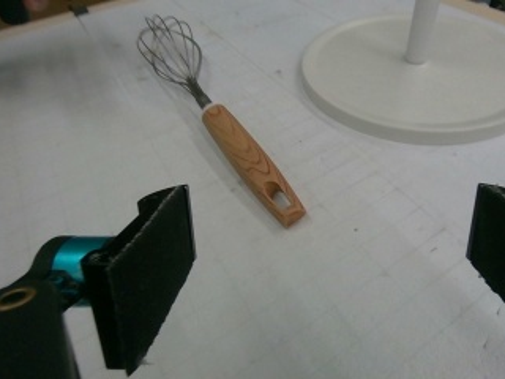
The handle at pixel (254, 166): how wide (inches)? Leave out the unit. 0.9
